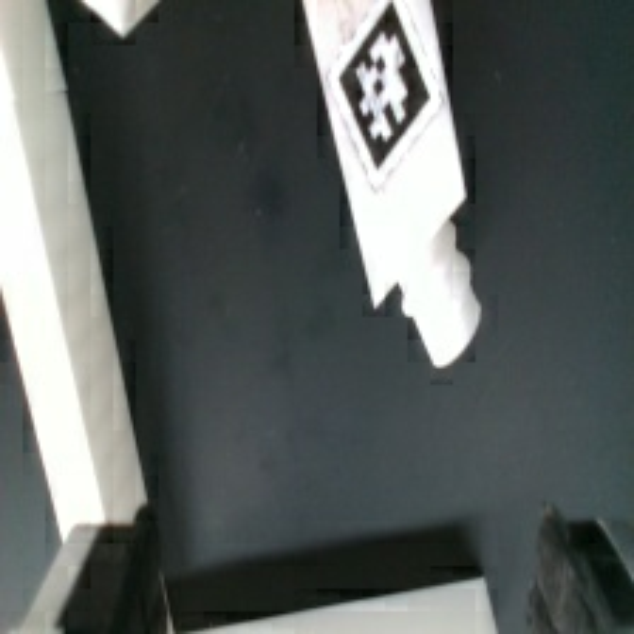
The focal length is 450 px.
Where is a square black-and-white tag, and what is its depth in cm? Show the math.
Location: (383, 83)
Endpoints: (340, 109), (430, 76)
Apparent size = sqrt((430 - 340)^2 + (109 - 76)^2) = 96 px
Actual size ≈ 2.8 cm
Depth = focal length * actual size / apparent size = 450 * 2.8 / 96 = 13.1 cm
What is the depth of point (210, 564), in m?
0.216
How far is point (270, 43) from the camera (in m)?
0.170
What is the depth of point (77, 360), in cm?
17.2
